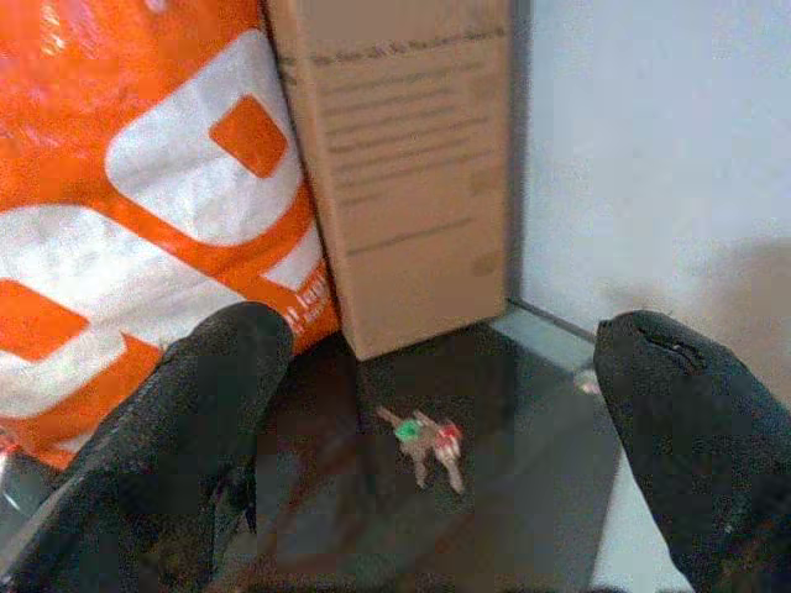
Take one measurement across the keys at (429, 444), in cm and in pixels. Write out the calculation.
True size ≈ 4.8 cm
Edges: (409, 456), (457, 429)
Size in the image = √((457 - 409)² + (456 - 429)²) = 55 px
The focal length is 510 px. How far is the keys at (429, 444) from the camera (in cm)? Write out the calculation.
Distance from the camera = focal length × true size / size in the image = 510 × 4.8 / 55 = 44.5 cm
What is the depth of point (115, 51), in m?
0.306
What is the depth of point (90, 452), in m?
0.060
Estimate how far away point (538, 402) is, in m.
0.448
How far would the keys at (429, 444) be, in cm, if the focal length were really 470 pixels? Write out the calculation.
Distance from the camera = focal length × true size / size in the image = 470 × 4.8 / 55 = 41.0 cm
